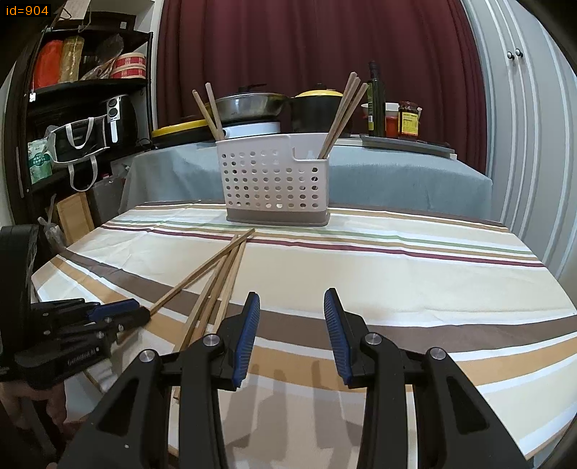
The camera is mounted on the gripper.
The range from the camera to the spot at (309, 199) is thirteen inches.
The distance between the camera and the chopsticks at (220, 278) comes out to nine inches.
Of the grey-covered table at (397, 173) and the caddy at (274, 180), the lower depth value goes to the caddy.
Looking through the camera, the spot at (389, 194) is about twenty inches away.
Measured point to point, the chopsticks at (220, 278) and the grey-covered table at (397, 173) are nineteen inches apart.
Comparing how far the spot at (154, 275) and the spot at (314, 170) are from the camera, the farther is the spot at (314, 170).
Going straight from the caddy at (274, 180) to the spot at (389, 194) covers thirteen inches.
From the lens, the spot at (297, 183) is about thirteen inches away.
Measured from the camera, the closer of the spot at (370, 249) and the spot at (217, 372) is the spot at (217, 372).
